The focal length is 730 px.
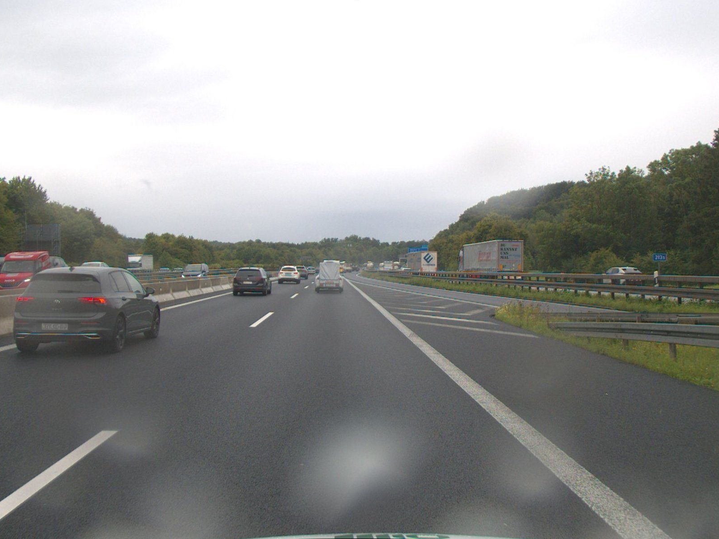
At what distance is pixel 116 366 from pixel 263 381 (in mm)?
2862

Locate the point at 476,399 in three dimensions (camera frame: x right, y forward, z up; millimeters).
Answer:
(1368, 8534, -1462)

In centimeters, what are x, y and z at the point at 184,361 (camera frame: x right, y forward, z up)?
(-280, 1157, -140)

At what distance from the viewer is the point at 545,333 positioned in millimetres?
18109

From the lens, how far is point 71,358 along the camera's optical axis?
11.6 m

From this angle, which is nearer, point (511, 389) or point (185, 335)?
point (511, 389)

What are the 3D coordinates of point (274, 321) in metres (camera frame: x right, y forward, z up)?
(-2.40, 20.50, -1.41)

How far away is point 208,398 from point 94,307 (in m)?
3.83

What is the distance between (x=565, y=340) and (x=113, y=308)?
961cm

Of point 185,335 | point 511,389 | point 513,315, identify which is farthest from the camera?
point 513,315

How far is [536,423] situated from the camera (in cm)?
733

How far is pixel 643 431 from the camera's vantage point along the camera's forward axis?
7.01 meters

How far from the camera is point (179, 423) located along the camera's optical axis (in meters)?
7.04

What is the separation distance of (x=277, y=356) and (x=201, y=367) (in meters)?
1.83

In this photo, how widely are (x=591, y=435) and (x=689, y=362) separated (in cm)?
564

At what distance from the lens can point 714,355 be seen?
11220mm

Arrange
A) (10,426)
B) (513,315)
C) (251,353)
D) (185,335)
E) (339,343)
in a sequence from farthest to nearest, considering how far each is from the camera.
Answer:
(513,315)
(185,335)
(339,343)
(251,353)
(10,426)

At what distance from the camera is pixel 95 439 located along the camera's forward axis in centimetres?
633

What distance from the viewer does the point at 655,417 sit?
7.71 meters

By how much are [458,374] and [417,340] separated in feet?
15.8

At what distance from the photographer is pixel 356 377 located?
10.3 m

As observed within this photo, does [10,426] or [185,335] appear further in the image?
[185,335]

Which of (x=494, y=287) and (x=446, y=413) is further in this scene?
(x=494, y=287)
